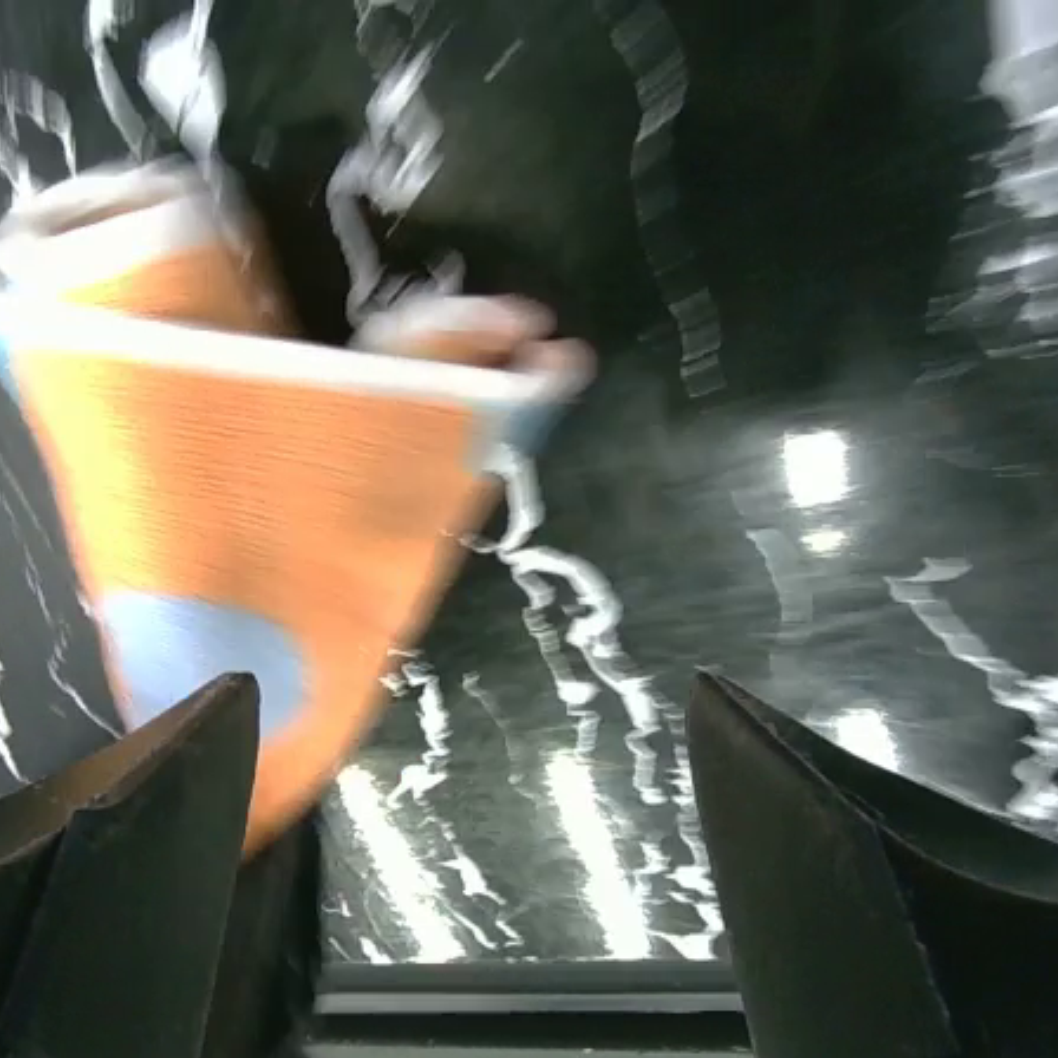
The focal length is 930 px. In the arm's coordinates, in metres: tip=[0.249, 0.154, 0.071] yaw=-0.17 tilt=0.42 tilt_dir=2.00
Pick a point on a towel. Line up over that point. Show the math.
Towel: at (270, 494)
Going straight down, the gripper lands at: (550, 514)
Error right in the picture: about -0.034 m
Error up in the picture: about 0.029 m
Picture right, in the arm's axes = (cos(yaw), sin(yaw)) = (cos(-0.17), sin(-0.17)) = (0.986, -0.169)
Picture up, in the arm's axes = (-sin(yaw), cos(yaw)) = (0.169, 0.986)
Move = error right * picture right + error up * picture up = -0.034 * (0.986, -0.169) + 0.029 * (0.169, 0.986) = (-0.029, 0.034) m
New position = tip + move = (0.249, 0.154) + (-0.029, 0.034) = (0.220, 0.188) m
Distance to move = sqrt((-0.029)^2 + 0.034^2) = 0.045 m
Lined up before the move (within 0.02 m)? 0.045 >= 0.02, so no
